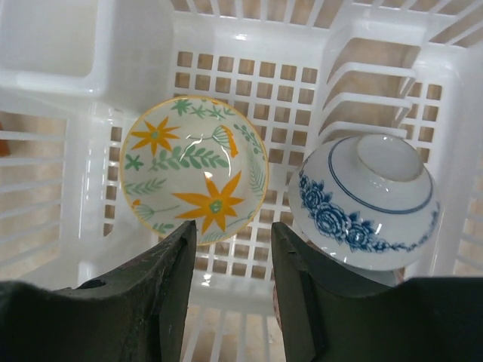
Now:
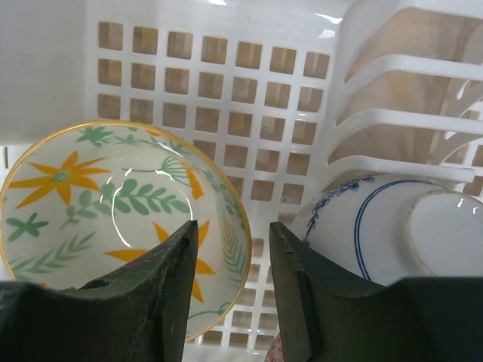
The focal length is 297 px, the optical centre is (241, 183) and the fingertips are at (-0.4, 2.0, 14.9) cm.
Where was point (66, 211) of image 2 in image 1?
[152, 161]
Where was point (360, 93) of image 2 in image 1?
[335, 89]
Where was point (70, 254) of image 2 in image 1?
[152, 188]
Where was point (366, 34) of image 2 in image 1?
[336, 54]
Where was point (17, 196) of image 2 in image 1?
[133, 141]
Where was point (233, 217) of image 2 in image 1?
[258, 154]
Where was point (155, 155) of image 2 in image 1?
[209, 127]
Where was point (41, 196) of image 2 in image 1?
[143, 145]
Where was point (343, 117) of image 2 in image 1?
[325, 104]
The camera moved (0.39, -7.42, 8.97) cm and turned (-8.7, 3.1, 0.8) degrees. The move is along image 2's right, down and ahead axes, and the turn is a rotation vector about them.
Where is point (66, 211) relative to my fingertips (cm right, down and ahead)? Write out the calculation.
In image 1: (152, 161)
Lens distortion: small
Corrected for the turn = (152, 161) rotated by (8.7, -3.1, -0.8) degrees = (131, 115)
Parallax in y = 115 − 211 = -96 px
Pixels from centre = 115 − 183 = -68 px
Depth = (focal length × move down − pixels from centre × move ahead) / parallax = (297 × (-7.42) − (-68) × 8.97) / (-96) = (-2203.74 − (-609.96)) / (-96) = -1593.78 / (-96) = 16.6 cm
Right of the camera = (x − centre x) × depth / focal length = (66 − 241) × 16.6 / 297 = -9.8 cm
Down from the camera = (y − centre y) × depth / focal length = (211 − 183) × 16.6 / 297 = 1.6 cm
From the fingertips = (right, down, depth) − fingertips = (-9.8, 1.6, 16.6) − (-0.4, 2.0, 14.9) = (-9.4, -0.4, 1.7) cm
Would the fingertips close on that exact spot? no
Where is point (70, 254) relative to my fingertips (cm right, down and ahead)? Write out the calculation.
In image 1: (152, 188)
Lens distortion: small
Corrected for the turn = (152, 188) rotated by (8.7, -3.1, -0.8) degrees = (133, 144)
Parallax in y = 144 − 254 = -110 px
Pixels from centre = 144 − 183 = -39 px
Depth = (focal length × move down − pixels from centre × move ahead) / parallax = (297 × (-7.42) − (-39) × 8.97) / (-110) = (-2203.74 − (-349.83)) / (-110) = -1853.91 / (-110) = 16.9 cm
Right of the camera ≈ -9.9 cm
Down from the camera ≈ 4.1 cm
From the fingertips = (right, down, depth) − fingertips = (-9.9, 4.1, 16.9) − (-0.4, 2.0, 14.9) = (-9.5, 2.1, 2.0) cm
Would the fingertips close on that exact spot? no
